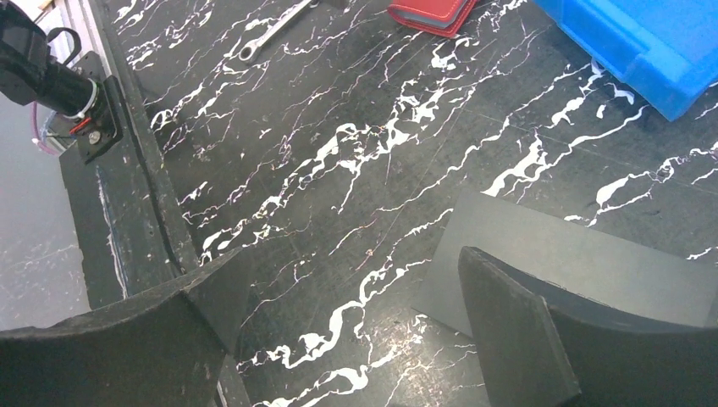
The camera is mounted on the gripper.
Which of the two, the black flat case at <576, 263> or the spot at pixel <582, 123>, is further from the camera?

spot at pixel <582, 123>

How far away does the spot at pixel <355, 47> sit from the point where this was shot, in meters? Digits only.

0.387

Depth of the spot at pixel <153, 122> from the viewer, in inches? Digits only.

18.8

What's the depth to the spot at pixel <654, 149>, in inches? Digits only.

10.3

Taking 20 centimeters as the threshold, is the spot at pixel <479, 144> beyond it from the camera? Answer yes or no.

yes

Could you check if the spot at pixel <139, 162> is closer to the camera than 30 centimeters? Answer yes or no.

no

